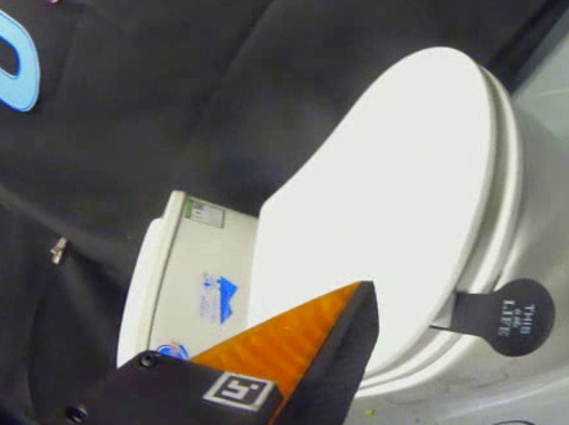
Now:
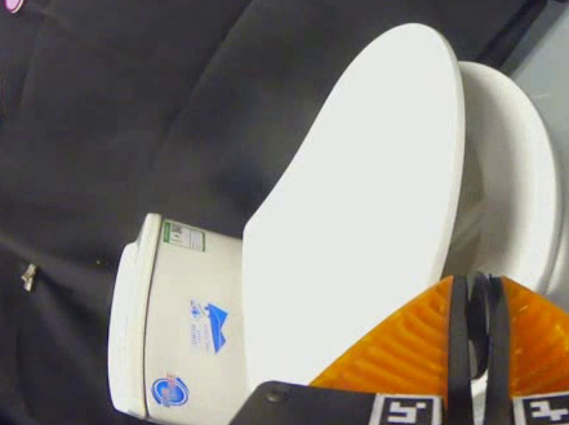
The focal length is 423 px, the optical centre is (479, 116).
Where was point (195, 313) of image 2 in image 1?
[206, 285]
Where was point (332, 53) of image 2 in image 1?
[356, 40]
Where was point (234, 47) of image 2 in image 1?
[263, 37]
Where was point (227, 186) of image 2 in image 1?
[250, 165]
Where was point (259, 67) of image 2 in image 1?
[288, 57]
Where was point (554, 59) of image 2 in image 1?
out of view
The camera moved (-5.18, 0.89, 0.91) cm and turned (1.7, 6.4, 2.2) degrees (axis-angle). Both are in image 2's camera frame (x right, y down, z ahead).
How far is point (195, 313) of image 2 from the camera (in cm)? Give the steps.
In image 1: (206, 285)
Lens distortion: too large to triangulate
Depth by eye ≈ 37.9 cm
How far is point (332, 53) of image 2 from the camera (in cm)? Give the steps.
In image 1: (356, 40)
Lens distortion: too large to triangulate
Depth by eye ≈ 74.8 cm
